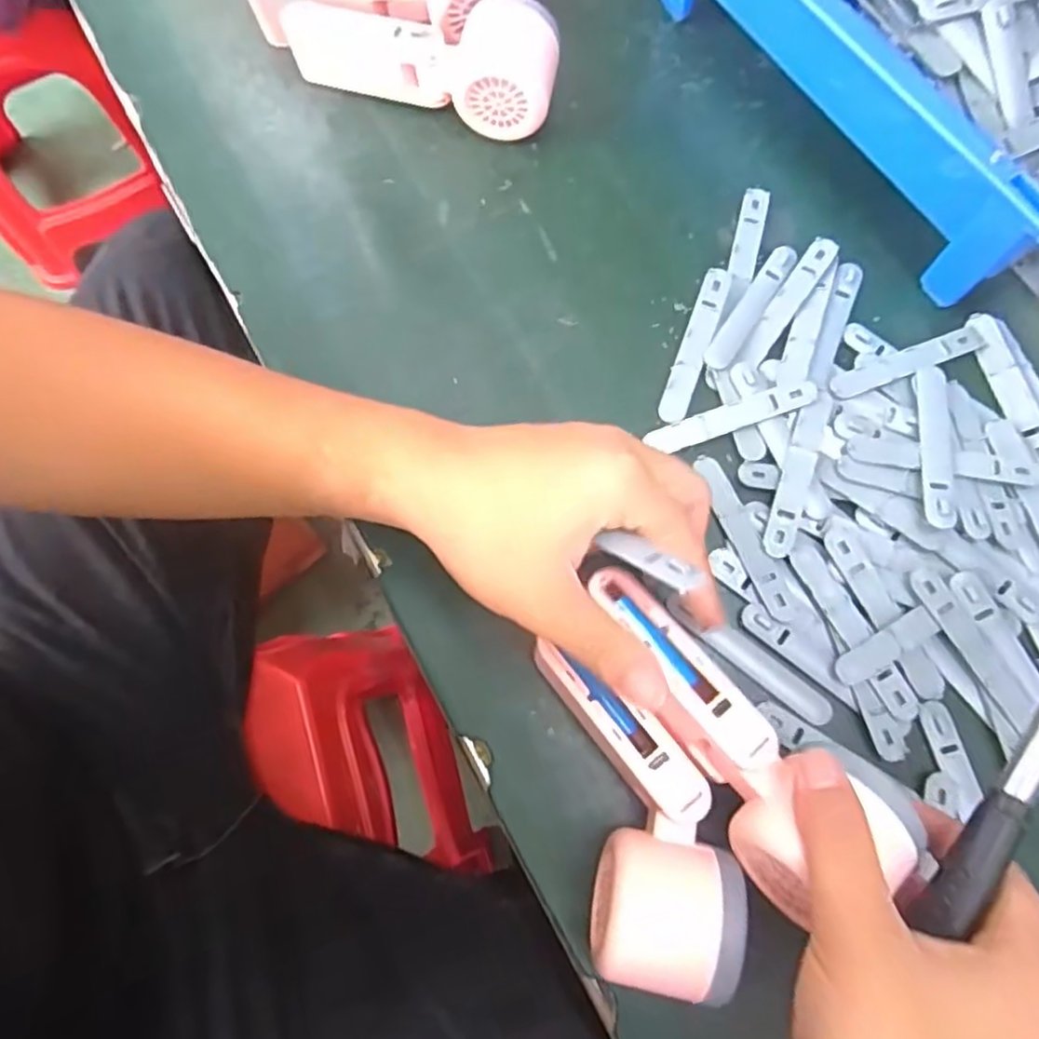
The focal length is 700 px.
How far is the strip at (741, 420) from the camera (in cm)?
37.7
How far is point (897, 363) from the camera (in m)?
0.382
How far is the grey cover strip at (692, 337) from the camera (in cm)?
39.3
